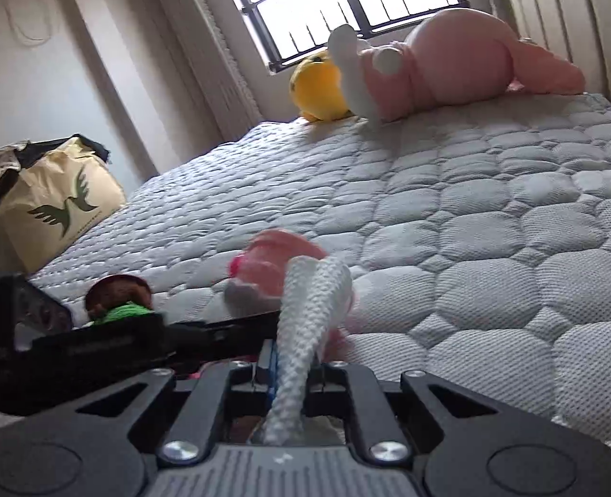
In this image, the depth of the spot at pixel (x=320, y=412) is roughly 0.091 meters.
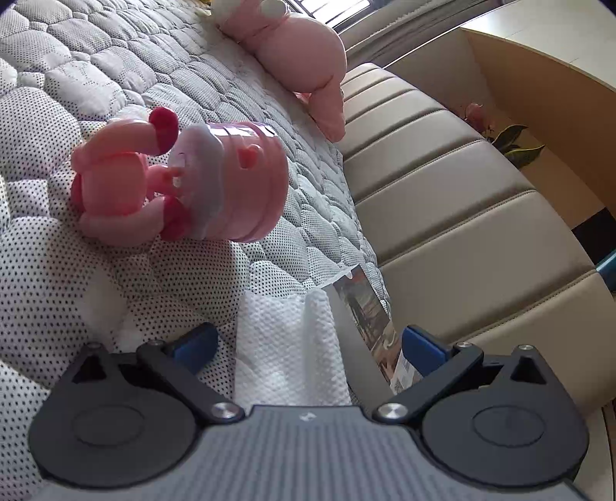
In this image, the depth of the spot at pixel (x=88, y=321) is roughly 0.089 meters.
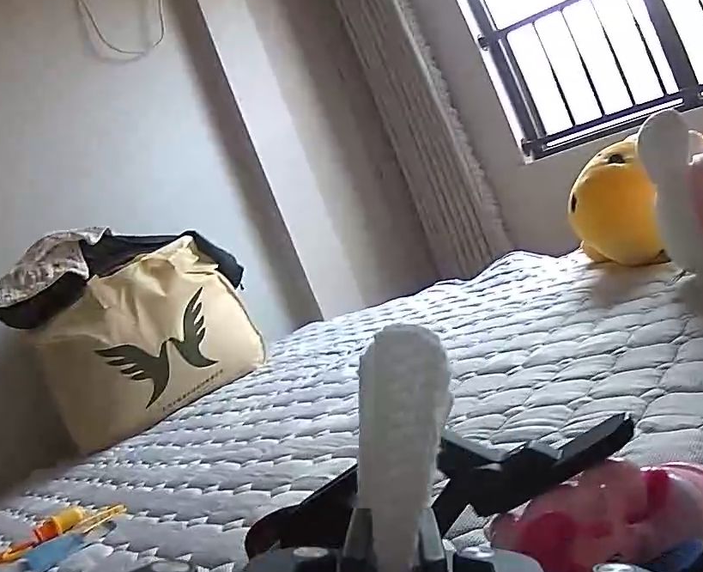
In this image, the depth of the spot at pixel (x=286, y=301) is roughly 2.205 meters.
